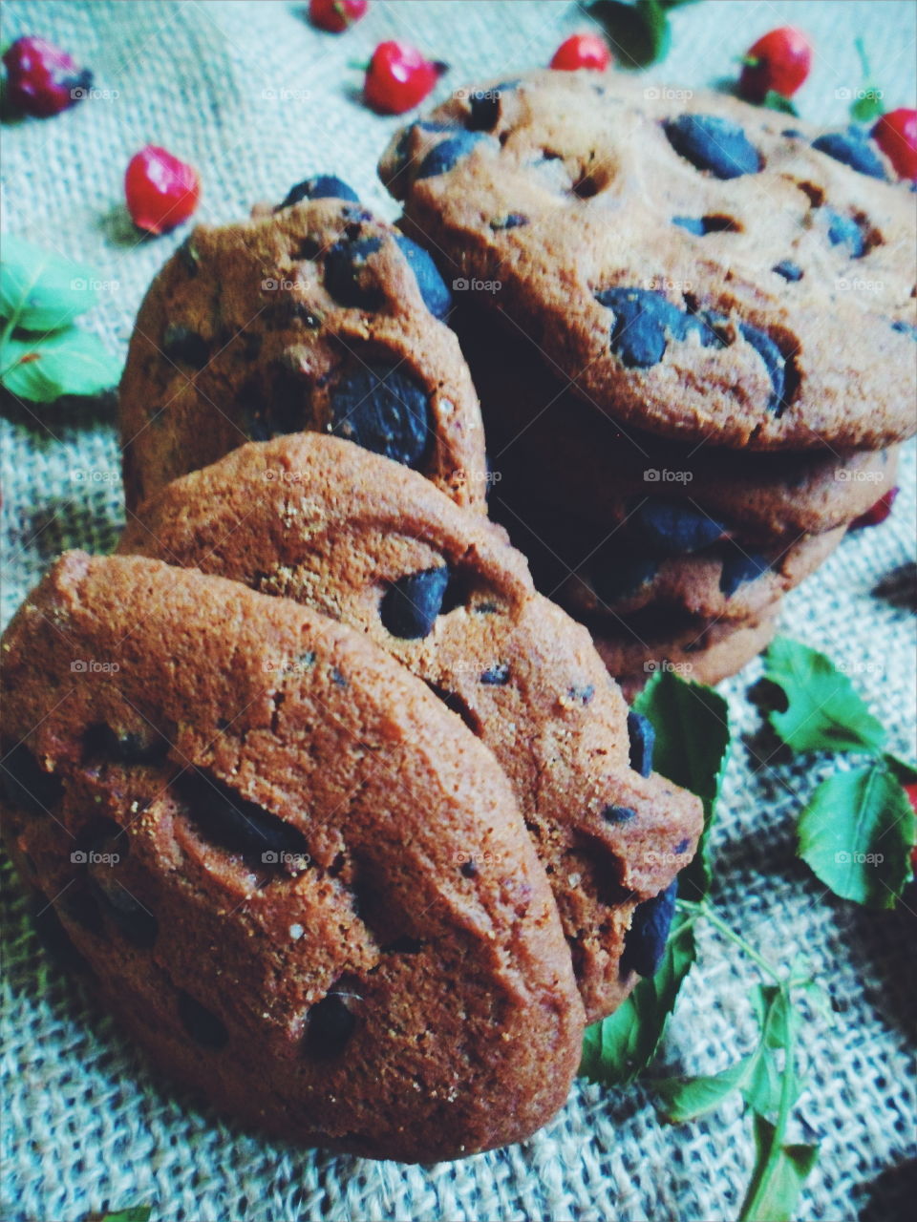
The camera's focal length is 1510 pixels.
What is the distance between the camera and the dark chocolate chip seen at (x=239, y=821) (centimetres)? 14.2
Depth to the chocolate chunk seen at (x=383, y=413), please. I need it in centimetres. 15.6
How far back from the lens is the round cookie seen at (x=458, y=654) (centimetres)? 14.7
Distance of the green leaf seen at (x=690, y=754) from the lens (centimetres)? 17.9
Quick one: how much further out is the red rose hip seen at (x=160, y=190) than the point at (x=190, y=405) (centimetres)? 5.6
